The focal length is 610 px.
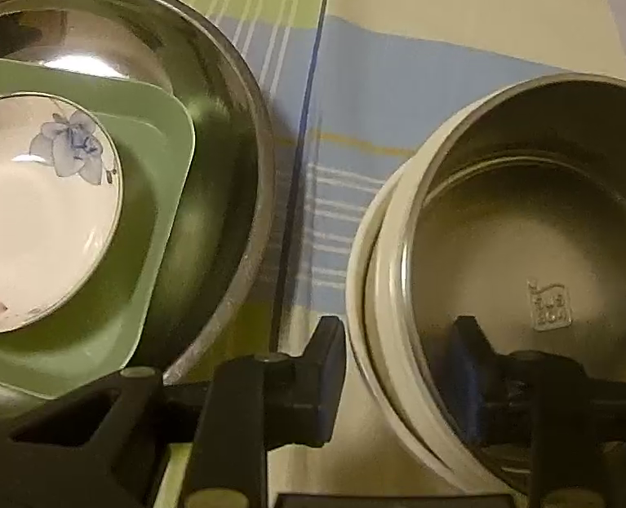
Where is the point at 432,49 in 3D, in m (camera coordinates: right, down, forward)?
(0.057, -0.100, 0.281)

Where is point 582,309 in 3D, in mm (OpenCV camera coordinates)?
(80, 18, 170)

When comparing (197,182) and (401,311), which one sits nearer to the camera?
(401,311)

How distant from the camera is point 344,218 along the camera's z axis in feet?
0.794

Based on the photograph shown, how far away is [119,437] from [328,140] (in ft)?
0.643

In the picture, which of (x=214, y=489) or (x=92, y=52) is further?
(x=92, y=52)

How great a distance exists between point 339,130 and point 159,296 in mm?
106

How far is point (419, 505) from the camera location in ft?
0.208

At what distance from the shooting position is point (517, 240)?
172mm

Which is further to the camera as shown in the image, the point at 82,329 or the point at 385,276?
the point at 82,329

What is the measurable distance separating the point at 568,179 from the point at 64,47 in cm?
21.5

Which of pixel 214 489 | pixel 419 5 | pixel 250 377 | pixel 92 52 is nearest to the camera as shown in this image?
pixel 214 489

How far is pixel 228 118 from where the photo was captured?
0.747 ft

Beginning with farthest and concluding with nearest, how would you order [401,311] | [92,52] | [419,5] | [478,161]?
1. [419,5]
2. [92,52]
3. [478,161]
4. [401,311]

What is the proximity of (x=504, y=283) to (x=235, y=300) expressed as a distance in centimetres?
8.4

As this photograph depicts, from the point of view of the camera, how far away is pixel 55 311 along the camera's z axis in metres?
0.210

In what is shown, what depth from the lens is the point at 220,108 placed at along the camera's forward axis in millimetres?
230

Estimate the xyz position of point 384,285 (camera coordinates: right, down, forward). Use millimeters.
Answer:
(15, 7, 124)

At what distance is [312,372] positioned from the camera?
11.1 cm

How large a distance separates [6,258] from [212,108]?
10.3 cm

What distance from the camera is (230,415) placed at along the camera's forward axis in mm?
87

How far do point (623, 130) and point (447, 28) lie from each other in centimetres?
16.1

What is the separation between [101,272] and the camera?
218 mm
